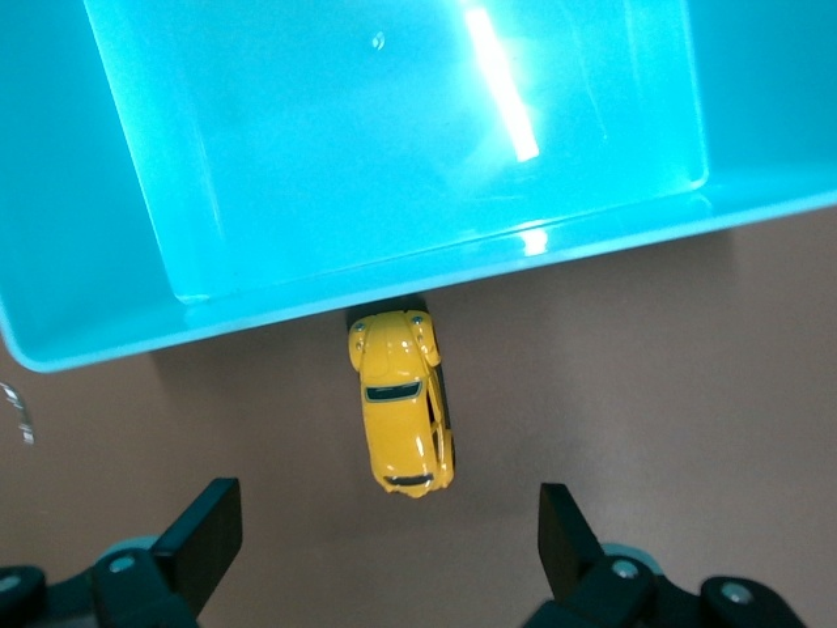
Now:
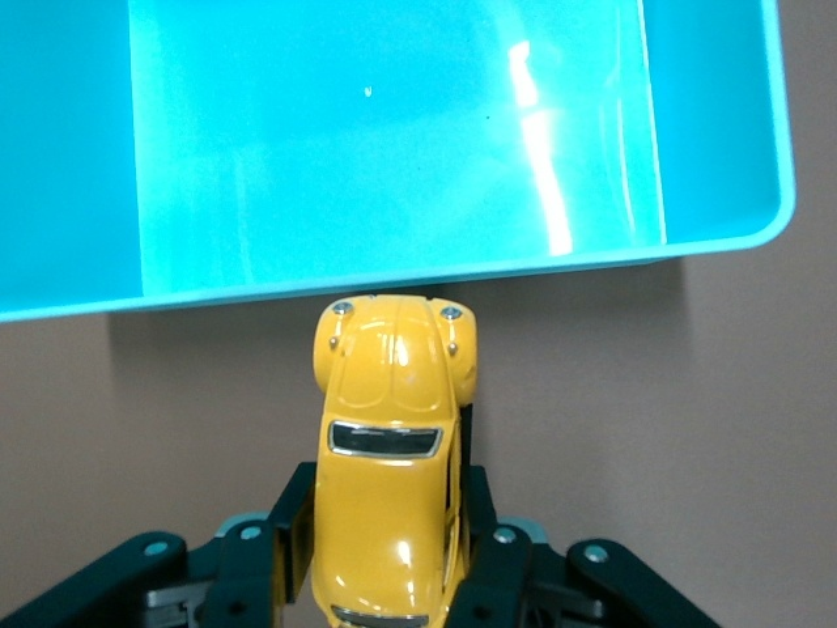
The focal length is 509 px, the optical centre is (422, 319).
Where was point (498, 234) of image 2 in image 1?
[539, 185]
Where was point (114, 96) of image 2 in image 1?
[88, 80]
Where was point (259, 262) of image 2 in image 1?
[291, 244]
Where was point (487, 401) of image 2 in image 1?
[544, 349]
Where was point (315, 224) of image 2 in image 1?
[344, 197]
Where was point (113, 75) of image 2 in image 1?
[80, 55]
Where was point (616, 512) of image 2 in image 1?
[673, 431]
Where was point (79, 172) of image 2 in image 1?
[81, 180]
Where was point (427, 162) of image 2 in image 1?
[454, 116]
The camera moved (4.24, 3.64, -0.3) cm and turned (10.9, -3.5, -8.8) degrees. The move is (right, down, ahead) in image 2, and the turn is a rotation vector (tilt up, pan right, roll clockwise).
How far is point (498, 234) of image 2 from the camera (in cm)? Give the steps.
Same point in image 1: (539, 185)
Lens distortion: small
Corrected for the turn = (539, 185) rotated by (-10.9, 3.5, 8.8) degrees = (580, 304)
Disparity in x = 580 - 498 = 82 px
Pixels from centre = 580 - 422 = 158 px
Depth = (focal length · move right - pixels from centre · move ahead) / disparity = (509 · 4.24 - 158 · (-0.3)) / 82 = (2158.16 - (-47.4)) / 82 = 2205.56 / 82 = 26.9 cm
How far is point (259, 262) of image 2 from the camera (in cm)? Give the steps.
Same point in image 1: (291, 244)
Lens distortion: small
Corrected for the turn = (291, 244) rotated by (-10.9, 3.5, 8.8) degrees = (330, 325)
Disparity in x = 330 - 259 = 71 px
Pixels from centre = 330 - 422 = -92 px
Depth = (focal length · move right - pixels from centre · move ahead) / disparity = (509 · 4.24 - (-92) · (-0.3)) / 71 = (2158.16 - 27.6) / 71 = 2130.56 / 71 = 30.0 cm
